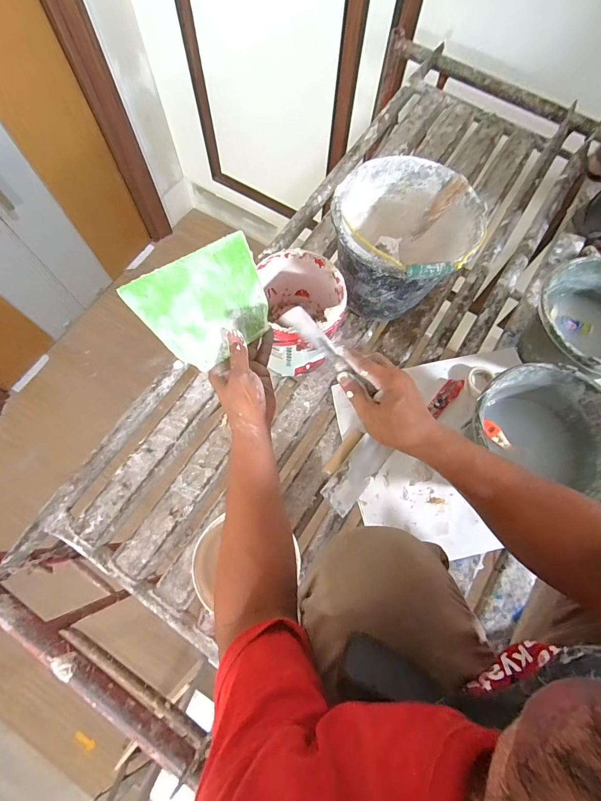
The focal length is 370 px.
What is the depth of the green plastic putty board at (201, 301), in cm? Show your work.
Endpoints: (118, 296), (245, 236)
Physical size ≈ 17.3 cm
Size in the image = sqrt((245 - 118)^2 + (296 - 236)^2) = 140 px
Depth = focal length * physical size / size in the image = 370 * 17.3 / 140 = 45.7 cm
